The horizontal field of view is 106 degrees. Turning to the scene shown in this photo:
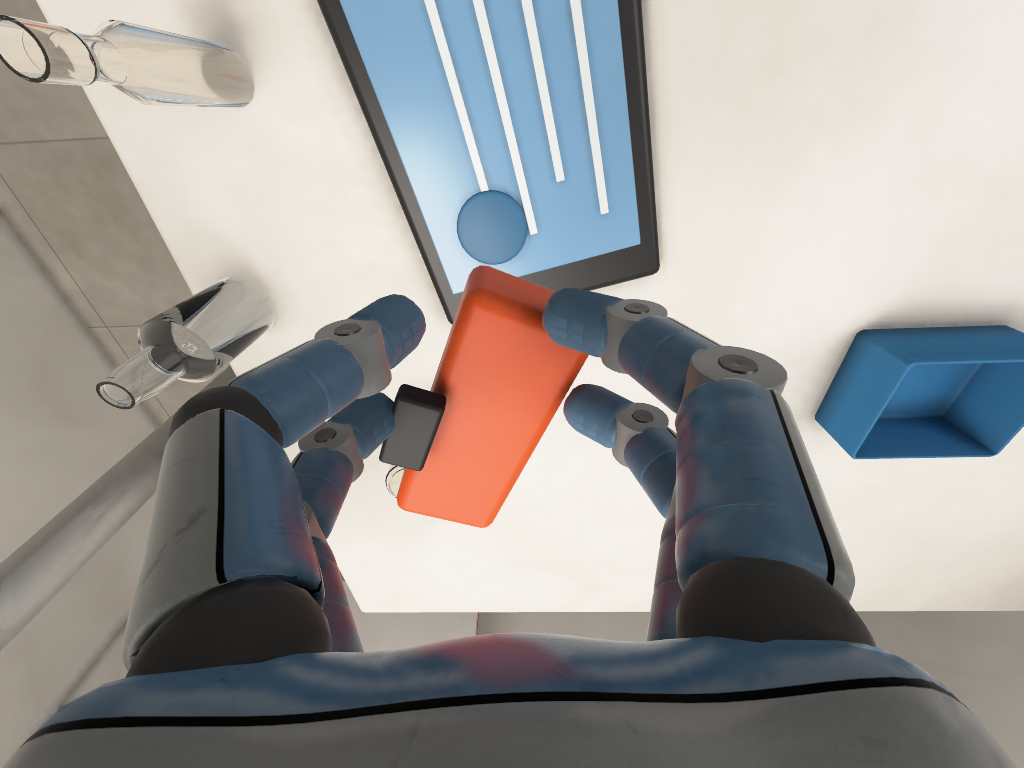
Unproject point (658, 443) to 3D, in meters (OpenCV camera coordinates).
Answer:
(0.043, 0.017, 0.114)

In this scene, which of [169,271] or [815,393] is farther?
[169,271]

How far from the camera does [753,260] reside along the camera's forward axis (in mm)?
541

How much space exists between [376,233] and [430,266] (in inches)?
3.38

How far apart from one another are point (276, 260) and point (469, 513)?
536 millimetres

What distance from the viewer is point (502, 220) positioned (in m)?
0.486

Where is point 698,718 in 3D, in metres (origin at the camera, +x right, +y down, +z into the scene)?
(0.014, 0.024, 0.028)

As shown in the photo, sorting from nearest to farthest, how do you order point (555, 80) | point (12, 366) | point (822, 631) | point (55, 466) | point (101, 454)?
point (822, 631) → point (555, 80) → point (12, 366) → point (55, 466) → point (101, 454)

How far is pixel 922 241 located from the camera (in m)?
0.522

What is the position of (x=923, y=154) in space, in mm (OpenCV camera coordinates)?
(491, -274, 466)

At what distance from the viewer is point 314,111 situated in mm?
453

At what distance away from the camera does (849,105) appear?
44.1cm

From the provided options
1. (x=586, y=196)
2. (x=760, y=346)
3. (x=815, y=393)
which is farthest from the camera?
(x=815, y=393)

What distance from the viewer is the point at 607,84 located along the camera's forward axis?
1.353 ft

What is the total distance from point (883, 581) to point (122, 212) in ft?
8.051

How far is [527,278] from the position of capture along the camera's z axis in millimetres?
535

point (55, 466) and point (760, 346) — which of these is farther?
point (55, 466)

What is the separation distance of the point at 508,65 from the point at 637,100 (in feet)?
0.466

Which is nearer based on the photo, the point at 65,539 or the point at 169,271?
the point at 65,539

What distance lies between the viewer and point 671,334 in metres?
0.092

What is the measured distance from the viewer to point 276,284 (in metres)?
0.573

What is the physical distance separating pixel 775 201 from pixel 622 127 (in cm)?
22.9

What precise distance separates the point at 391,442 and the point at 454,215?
414mm
